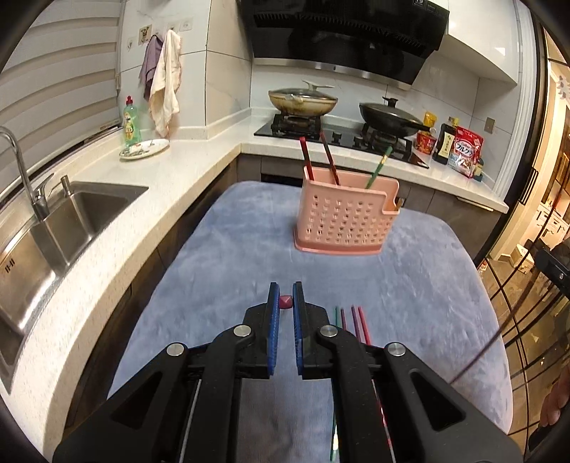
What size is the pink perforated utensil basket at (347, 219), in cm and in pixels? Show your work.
True span ≈ 15.9 cm
Edge pixels: (342, 254), (353, 172)
Apparent span = √((353 − 342)² + (254 − 172)²) = 83 px
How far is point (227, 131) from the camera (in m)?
0.858
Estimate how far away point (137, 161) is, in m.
0.585
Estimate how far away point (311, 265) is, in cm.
39.1
